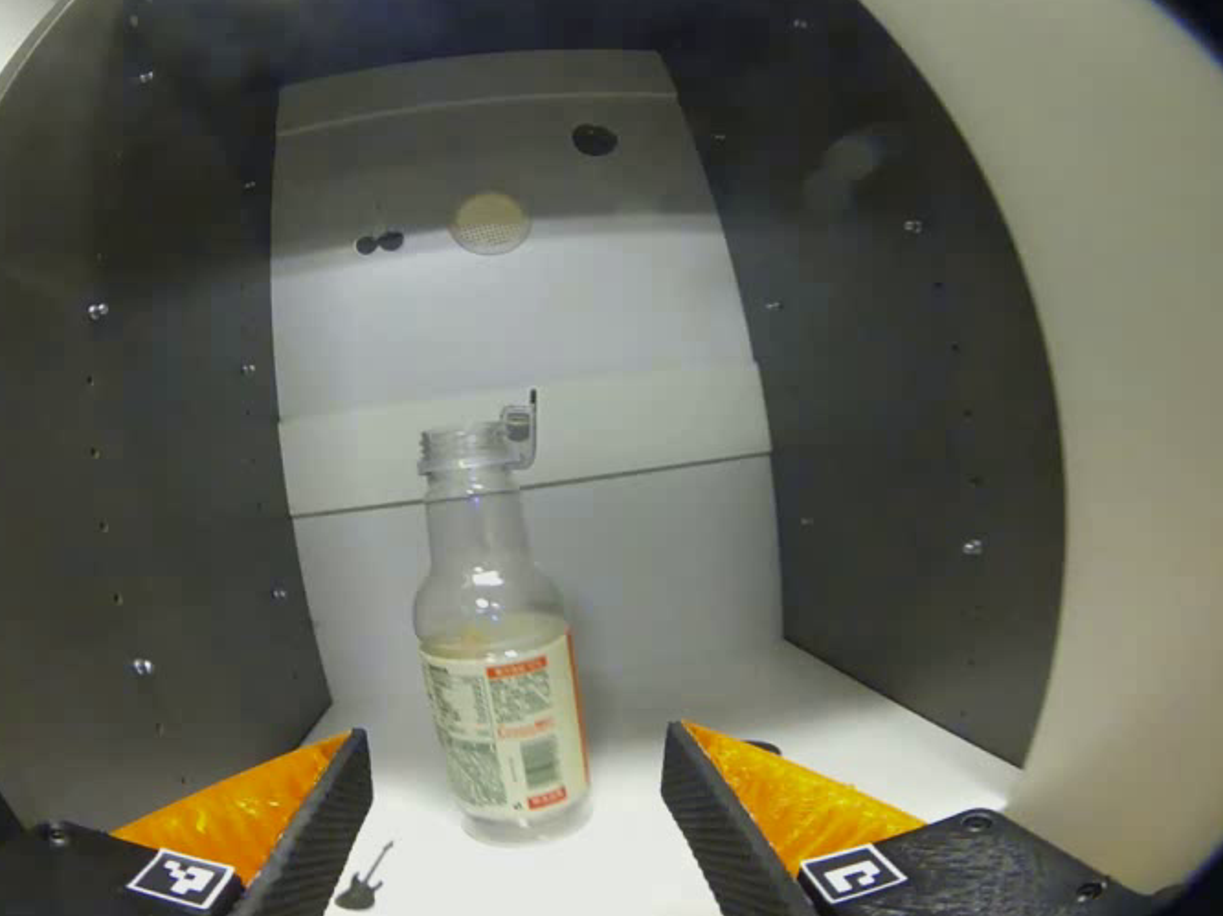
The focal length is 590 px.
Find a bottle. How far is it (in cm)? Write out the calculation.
Pixel: (489, 608)
Edge pixels: (419, 640), (564, 616)
Size in the image = sqrt((564 - 419)**2 + (640 - 616)**2) = 147 px
Actual size ~ 5.1 cm
Distance from the camera = focal length * actual size / size in the image = 590 * 5.1 / 147 = 20.5 cm
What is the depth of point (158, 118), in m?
0.19
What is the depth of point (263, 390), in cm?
33.9
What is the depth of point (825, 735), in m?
0.24
